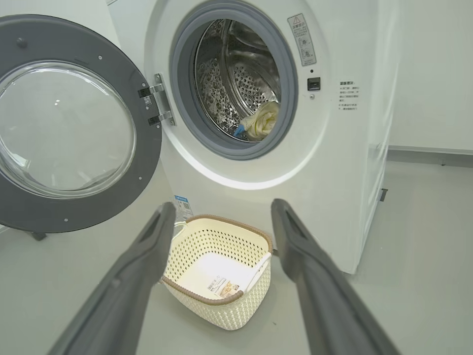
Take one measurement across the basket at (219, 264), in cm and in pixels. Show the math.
Real size ≈ 25.3 cm
Edge pixels: (205, 319), (231, 220)
Size in pixels = √((231 - 205)² + (319 - 220)²) = 102 px
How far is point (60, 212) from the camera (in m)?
0.552
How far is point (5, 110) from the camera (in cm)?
44.0
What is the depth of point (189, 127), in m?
0.666
